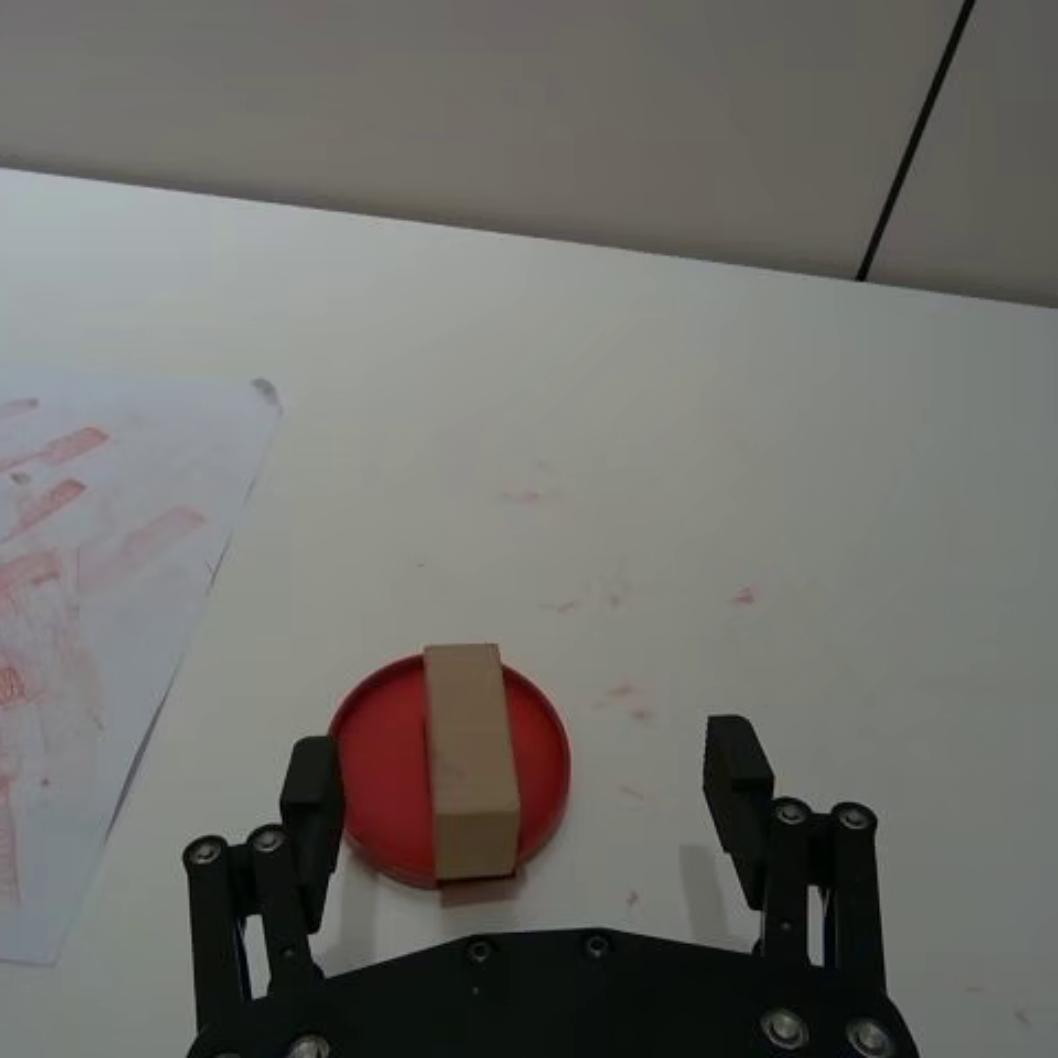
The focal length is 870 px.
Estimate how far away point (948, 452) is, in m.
0.342
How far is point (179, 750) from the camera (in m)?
0.237
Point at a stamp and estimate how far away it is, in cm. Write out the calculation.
Location: (463, 752)
Edge pixels: (466, 643), (479, 879)
Size in pixels = sqrt((479 - 466)^2 + (879 - 643)^2) = 236 px
Physical size: about 5.6 cm
Distance = focal length * physical size / size in pixels = 870 * 5.6 / 236 = 20.6 cm
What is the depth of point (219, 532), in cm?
29.1
